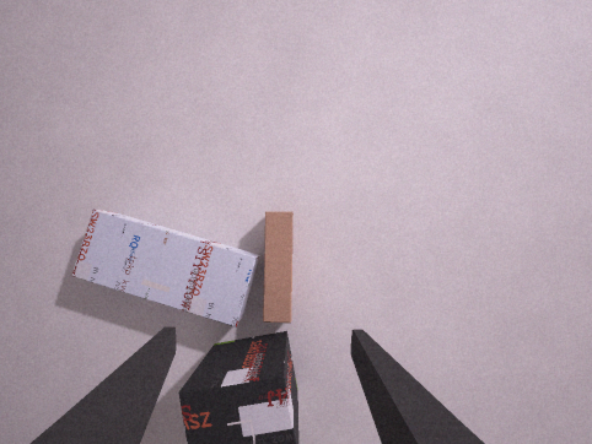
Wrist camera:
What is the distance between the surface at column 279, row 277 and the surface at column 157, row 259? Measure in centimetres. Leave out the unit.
9.7

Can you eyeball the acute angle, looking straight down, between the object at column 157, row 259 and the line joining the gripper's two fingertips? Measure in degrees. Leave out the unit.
15

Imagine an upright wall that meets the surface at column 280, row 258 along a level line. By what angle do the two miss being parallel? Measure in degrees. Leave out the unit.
90

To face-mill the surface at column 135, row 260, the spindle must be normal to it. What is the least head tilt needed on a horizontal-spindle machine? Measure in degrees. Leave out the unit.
90

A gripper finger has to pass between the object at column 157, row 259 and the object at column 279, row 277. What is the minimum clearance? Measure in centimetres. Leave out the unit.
0.6

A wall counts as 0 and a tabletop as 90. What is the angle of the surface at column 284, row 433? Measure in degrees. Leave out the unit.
90

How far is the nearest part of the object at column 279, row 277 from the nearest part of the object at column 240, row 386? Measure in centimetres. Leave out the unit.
1.3

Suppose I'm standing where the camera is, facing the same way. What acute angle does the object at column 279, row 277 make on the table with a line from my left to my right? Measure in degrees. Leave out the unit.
89

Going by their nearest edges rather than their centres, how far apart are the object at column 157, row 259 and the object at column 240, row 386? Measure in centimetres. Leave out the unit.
1.7

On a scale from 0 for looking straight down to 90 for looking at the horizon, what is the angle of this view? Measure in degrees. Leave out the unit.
2

